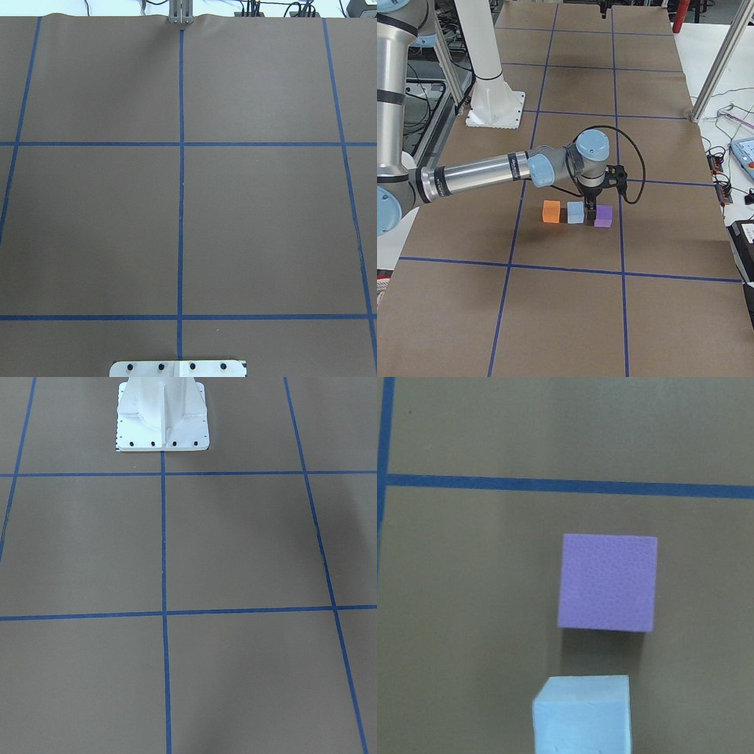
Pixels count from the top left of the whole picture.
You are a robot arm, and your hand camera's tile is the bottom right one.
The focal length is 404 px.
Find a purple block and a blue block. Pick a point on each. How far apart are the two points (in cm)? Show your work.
Purple block: pixel (609, 581), depth ~ 25.7 cm
Blue block: pixel (583, 717), depth ~ 25.5 cm
Difference across the image ~ 8.8 cm
Depth difference = 25.7 - 25.5 = 0.2 cm
Total distance = sqrt(difference across the image**2 + depth difference**2) = sqrt(8.8**2 + 0.2**2) = 8.8 cm
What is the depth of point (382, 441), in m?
0.337
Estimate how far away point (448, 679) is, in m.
0.326
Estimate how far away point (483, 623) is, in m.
0.325
